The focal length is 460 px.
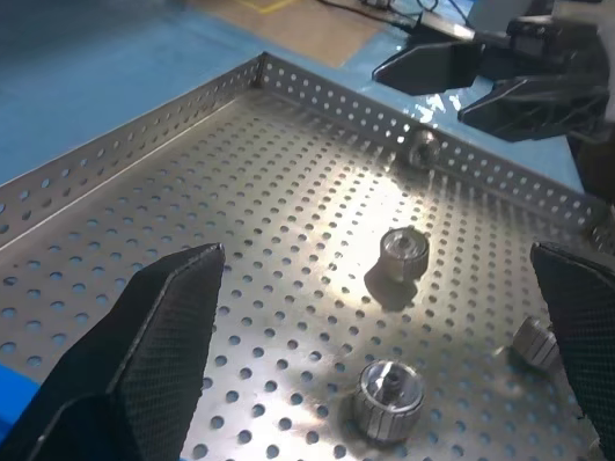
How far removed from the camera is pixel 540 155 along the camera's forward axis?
22.69 inches

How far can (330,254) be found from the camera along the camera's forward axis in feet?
1.062

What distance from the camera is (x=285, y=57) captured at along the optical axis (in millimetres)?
584

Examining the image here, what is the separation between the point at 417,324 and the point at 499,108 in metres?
0.142

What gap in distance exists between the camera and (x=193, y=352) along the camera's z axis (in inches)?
3.37

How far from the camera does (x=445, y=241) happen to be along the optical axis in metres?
0.371

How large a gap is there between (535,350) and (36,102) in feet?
1.338

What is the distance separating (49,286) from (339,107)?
33.2cm

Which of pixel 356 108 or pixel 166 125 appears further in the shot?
pixel 356 108

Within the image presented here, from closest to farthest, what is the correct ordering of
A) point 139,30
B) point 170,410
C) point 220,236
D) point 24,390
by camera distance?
1. point 170,410
2. point 24,390
3. point 220,236
4. point 139,30

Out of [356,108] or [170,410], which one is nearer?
[170,410]

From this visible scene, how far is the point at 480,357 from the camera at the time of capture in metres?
0.284

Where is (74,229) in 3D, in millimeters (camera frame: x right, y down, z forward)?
(-139, -1, 278)

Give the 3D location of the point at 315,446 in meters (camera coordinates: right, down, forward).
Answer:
(0.004, 0.102, 0.218)

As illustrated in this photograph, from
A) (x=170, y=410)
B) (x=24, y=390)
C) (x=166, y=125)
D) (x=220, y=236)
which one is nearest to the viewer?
(x=170, y=410)

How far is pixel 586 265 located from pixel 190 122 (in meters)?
0.361

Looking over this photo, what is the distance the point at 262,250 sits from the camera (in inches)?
12.11

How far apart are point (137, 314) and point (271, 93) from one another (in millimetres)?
453

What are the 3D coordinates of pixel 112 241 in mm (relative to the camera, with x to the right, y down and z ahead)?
(-117, 6, 279)

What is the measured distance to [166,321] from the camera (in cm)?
7.4

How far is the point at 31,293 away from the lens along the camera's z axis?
0.787 ft

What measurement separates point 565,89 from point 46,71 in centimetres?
40.6

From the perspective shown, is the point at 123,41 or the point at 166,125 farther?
the point at 123,41
